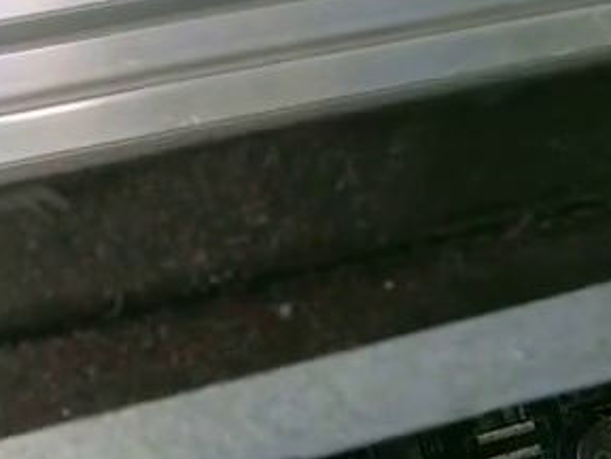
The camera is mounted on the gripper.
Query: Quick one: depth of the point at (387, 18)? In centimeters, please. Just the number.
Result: 24.9
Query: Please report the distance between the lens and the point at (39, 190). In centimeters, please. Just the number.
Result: 4.4
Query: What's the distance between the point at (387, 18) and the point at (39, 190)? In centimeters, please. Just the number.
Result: 21.7
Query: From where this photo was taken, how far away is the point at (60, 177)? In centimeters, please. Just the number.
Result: 4.4
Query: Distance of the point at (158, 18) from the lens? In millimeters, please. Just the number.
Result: 233
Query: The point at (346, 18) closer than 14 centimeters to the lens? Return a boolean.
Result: false
